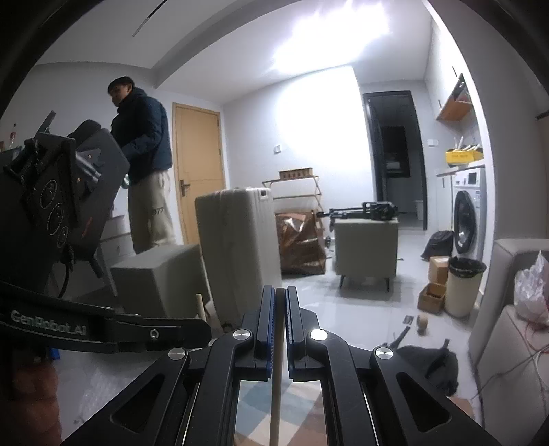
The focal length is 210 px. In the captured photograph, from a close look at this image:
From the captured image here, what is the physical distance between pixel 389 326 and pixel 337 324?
28.9cm

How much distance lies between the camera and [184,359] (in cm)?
6.2

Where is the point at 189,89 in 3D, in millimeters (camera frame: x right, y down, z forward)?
(-1231, -2017, 2145)

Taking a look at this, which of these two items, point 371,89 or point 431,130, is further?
point 371,89

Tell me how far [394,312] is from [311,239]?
887 millimetres

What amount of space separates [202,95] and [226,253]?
9.070 ft

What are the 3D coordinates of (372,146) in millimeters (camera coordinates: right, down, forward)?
(1123, -1119, 2228)

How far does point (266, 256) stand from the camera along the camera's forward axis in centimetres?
105.1

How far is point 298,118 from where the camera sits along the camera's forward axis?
2398mm

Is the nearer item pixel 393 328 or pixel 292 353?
pixel 292 353

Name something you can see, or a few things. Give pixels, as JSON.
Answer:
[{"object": "person", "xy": [144, 154]}]

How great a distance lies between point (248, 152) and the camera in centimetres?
282.2

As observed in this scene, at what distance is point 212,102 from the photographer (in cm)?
268.4

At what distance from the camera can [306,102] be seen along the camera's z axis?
7.528 feet

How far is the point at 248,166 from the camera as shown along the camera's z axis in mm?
2873

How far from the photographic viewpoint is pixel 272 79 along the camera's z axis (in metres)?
2.310

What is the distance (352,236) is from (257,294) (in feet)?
2.378

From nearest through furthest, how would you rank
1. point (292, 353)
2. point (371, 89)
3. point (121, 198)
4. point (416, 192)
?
point (292, 353)
point (121, 198)
point (371, 89)
point (416, 192)
